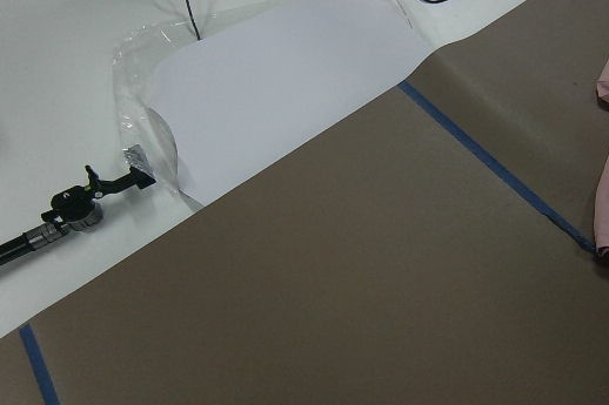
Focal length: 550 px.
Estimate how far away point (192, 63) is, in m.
0.73
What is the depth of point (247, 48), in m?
0.73
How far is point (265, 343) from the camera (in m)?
0.42
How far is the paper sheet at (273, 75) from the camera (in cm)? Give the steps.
Real size ≈ 34.1 cm
Edges: (175, 139), (391, 0)
Size in pixels = √((391 − 175)² + (139 − 0)²) = 257 px
Depth = focal length × real size / size in pixels = 550 × 34.1 / 257 = 73.0 cm
